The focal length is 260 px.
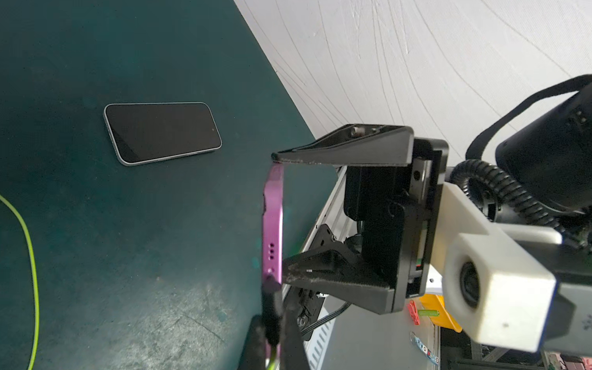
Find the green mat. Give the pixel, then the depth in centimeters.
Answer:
(17, 58), 22.7 centimeters

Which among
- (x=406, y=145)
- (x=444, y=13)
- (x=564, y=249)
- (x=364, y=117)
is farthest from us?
(x=364, y=117)

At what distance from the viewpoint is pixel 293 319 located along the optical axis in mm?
393

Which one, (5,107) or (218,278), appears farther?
(218,278)

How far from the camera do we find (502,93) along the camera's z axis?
20.02 inches

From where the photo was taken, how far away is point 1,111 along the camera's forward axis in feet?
0.69

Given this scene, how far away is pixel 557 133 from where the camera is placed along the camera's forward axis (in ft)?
0.62

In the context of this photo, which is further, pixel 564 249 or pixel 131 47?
pixel 131 47

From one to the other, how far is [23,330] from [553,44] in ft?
2.42

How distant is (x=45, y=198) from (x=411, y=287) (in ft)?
1.04

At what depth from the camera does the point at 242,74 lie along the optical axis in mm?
485

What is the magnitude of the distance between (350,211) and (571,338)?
0.429 feet

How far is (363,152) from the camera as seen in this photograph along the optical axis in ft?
0.52

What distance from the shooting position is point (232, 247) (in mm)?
360

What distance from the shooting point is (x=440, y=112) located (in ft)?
1.82

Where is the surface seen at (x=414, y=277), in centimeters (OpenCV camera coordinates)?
(8.3, 6.1, 19.7)

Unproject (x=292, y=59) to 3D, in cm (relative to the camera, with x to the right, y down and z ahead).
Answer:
(-1.2, -26.9, 59.9)

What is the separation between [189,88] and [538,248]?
40.2 centimetres
